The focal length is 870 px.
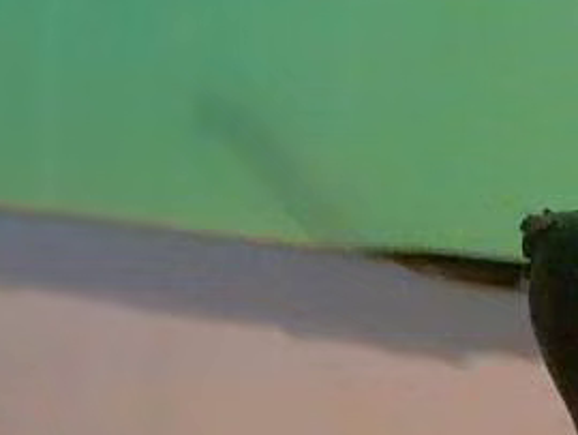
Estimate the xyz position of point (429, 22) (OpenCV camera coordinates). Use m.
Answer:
(0.056, -0.079, 0.354)

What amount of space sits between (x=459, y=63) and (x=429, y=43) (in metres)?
0.01

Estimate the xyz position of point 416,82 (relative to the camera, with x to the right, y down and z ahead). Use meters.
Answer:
(0.052, -0.056, 0.364)

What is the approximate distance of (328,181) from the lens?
1.247 ft

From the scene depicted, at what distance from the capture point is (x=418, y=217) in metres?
0.39

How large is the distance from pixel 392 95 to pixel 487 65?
1.54 inches

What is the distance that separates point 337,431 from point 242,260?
109mm

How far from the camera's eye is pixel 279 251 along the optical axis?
0.41 m

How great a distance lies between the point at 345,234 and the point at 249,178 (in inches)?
1.95

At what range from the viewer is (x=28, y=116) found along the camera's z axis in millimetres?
363

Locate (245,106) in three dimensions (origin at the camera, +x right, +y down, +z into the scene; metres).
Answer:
(-0.019, -0.047, 0.365)

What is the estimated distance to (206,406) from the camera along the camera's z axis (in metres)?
0.45

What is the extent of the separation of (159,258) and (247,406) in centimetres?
9.5

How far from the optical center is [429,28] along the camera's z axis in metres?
0.35

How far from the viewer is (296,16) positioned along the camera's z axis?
35.0cm

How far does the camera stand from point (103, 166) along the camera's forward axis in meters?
0.37

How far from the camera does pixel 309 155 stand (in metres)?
0.38
